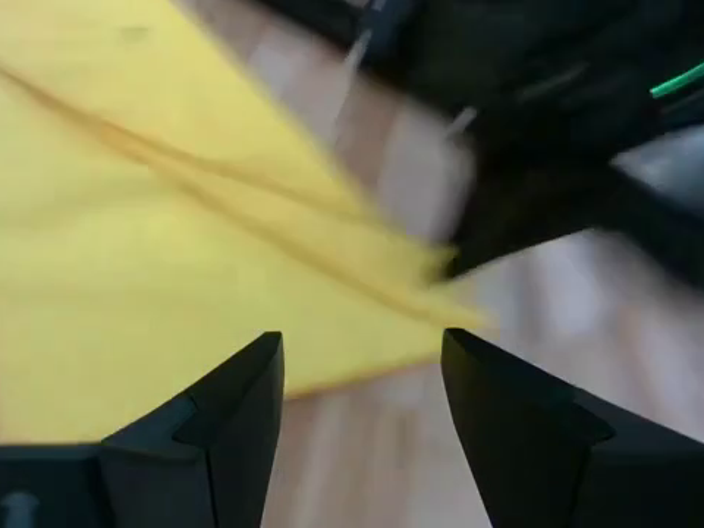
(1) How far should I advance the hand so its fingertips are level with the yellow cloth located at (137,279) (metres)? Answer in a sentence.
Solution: The along-axis distance from the fingertips to the yellow cloth located at (137,279) works out to 0.089m.
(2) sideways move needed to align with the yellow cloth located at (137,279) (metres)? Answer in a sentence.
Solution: For the fingers to line up with the yellow cloth located at (137,279), the hand should shift 0.086m left.
